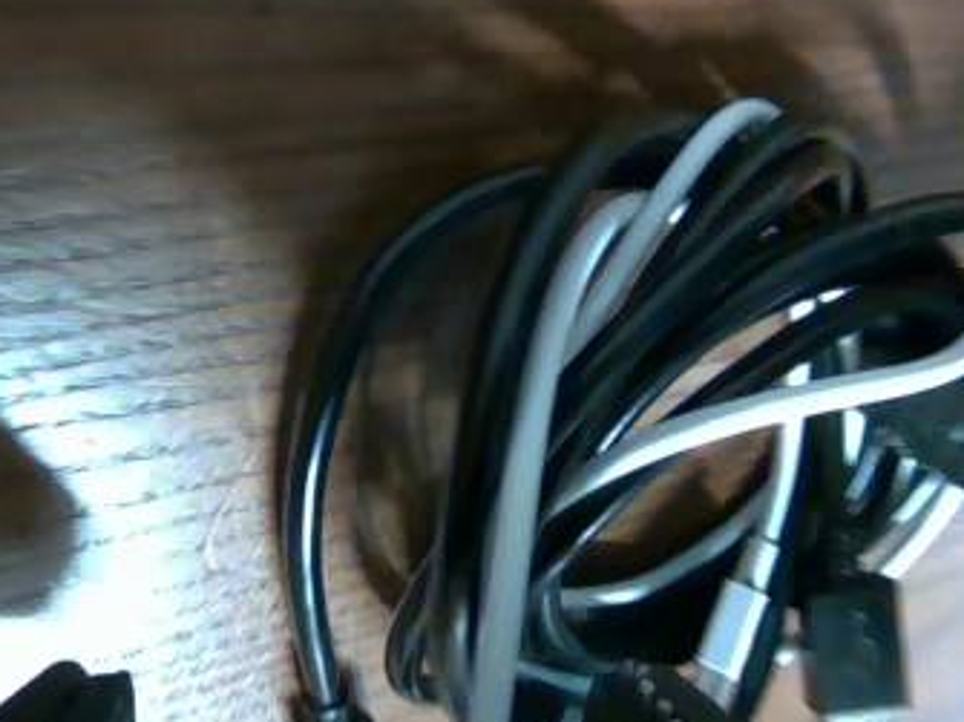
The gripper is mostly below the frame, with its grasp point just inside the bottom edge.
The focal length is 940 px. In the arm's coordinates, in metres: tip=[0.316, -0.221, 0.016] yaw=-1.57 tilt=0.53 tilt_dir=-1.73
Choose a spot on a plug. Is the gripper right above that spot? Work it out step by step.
Plug: pixel (858, 700)
Going straight down, the gripper lands at: (250, 565)
Gap right in the image: about 0.088 m
Gap up in the image: about -0.040 m
Image right, in the arm's axes = (cos(yaw), sin(yaw)) = (cos(-1.57), sin(-1.57)) = (0.001, -1.000)
Image up, in the arm's axes = (-sin(yaw), cos(yaw)) = (1.000, 0.001)
Move = gap right * image right + gap up * image up = 0.088 * (0.001, -1.000) + (-0.040) * (1.000, 0.001) = (-0.040, -0.088) m
New position = tip + move = (0.316, -0.221) + (-0.040, -0.088) = (0.276, -0.309) m
Distance to move = sqrt((-0.040)^2 + (-0.088)^2) = 0.097 m
Lined up (within 0.02 m)? 0.097 >= 0.02, so no
